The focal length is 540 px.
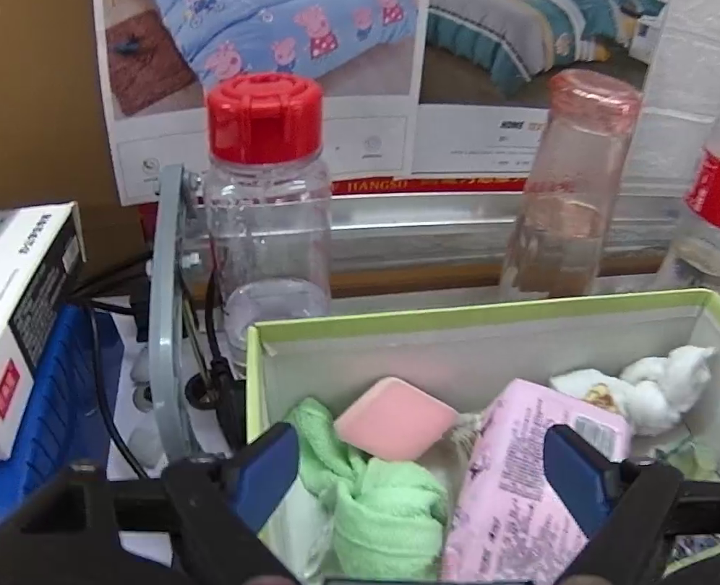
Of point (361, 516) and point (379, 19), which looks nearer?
point (361, 516)

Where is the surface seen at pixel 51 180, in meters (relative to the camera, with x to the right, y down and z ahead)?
(-0.228, -0.081, 0.342)

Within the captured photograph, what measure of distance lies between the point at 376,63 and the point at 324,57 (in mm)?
35

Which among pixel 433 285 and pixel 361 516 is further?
pixel 433 285

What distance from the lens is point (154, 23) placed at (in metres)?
0.280

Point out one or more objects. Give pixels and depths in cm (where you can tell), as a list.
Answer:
- pink tissue pack (523, 491): 22.5 cm
- red-capped jar (270, 206): 25.6 cm
- green cloth (382, 505): 22.2 cm
- green box (486, 310): 27.4 cm
- pink sponge (396, 419): 27.2 cm
- pink clear bottle (573, 184)

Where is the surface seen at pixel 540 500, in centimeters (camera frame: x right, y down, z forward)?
(8.1, 9.6, 22.3)

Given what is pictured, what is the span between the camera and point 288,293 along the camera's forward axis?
0.945ft

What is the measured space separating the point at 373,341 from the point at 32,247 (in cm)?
19.2

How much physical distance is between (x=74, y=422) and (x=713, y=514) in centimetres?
28.4

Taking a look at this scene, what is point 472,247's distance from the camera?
352 mm

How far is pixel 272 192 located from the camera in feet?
0.826

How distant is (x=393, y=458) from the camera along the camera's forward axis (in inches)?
10.46

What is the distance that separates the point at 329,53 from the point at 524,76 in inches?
5.70

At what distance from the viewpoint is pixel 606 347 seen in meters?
0.301

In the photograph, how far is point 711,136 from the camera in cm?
29.2

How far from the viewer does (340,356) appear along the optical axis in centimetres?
27.4

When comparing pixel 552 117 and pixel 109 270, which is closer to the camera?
pixel 552 117
